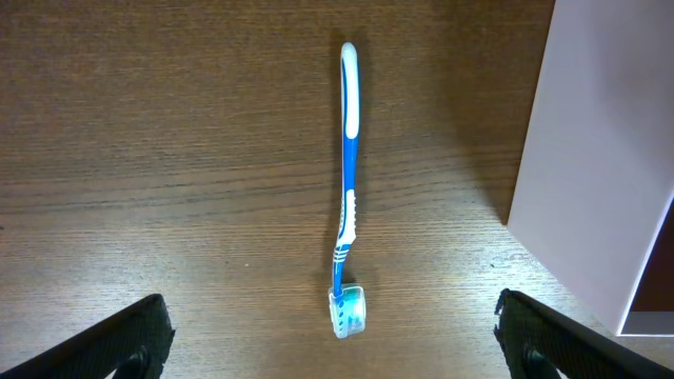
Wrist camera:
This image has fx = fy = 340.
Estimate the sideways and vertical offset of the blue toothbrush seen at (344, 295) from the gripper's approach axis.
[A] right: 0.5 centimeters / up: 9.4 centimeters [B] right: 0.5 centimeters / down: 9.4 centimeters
[B] right: 0.5 centimeters / down: 9.4 centimeters
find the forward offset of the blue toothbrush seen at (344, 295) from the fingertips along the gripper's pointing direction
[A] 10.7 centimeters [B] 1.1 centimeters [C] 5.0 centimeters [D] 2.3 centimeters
[A] 10.7 centimeters
